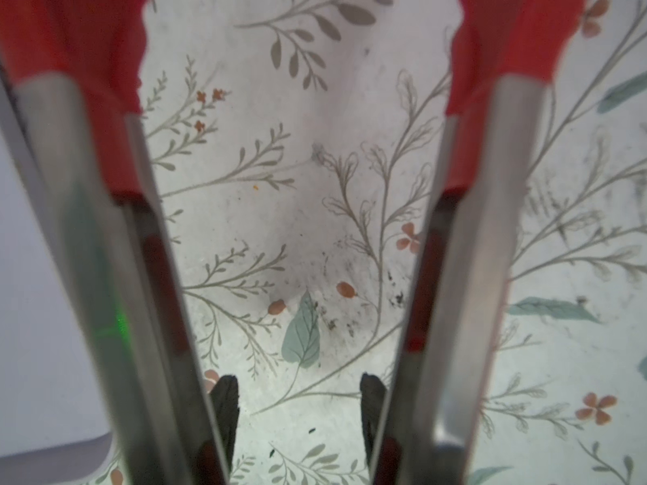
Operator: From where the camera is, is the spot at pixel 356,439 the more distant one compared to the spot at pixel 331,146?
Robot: Yes.
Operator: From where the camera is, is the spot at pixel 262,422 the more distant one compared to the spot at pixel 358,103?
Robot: Yes.
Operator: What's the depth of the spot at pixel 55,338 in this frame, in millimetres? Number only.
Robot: 118
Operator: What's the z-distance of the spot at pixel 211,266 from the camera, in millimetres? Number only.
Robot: 115
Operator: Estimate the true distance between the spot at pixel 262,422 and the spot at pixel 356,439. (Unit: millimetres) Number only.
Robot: 45
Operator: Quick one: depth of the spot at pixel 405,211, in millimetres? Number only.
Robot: 110
